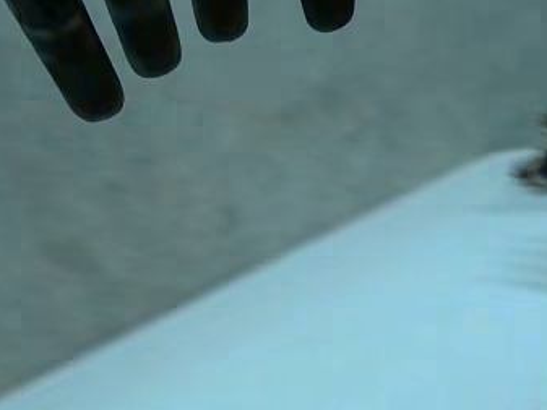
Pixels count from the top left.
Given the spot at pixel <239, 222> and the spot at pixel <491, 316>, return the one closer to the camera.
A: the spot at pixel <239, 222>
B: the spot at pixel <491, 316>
B: the spot at pixel <491, 316>
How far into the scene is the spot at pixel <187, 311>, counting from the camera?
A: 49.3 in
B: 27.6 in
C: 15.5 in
B: 27.6 in
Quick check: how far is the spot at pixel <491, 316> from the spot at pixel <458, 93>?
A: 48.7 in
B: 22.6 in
B: 22.6 in
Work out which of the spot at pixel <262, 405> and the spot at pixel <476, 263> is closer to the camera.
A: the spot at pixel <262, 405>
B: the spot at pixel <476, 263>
A: the spot at pixel <262, 405>
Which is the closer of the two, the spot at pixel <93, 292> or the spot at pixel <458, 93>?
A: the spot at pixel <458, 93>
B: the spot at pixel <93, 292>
B: the spot at pixel <93, 292>
